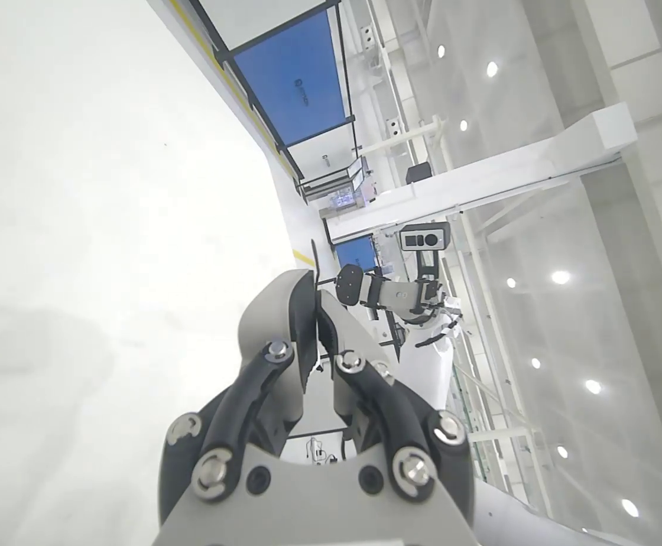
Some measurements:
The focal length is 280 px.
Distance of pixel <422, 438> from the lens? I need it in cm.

7

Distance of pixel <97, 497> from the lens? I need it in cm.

14

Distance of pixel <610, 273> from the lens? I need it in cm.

270

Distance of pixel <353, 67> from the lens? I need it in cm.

477

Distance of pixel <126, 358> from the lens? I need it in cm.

19

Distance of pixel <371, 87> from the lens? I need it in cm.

485

